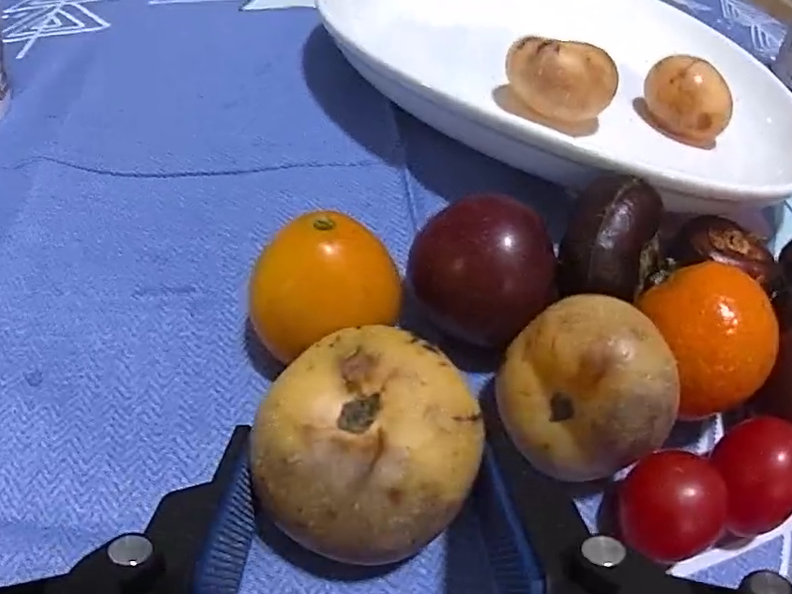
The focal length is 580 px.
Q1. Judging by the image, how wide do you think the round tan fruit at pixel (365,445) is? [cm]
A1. 4.2 cm

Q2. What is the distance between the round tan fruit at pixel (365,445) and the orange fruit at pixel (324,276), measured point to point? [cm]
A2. 4.4 cm

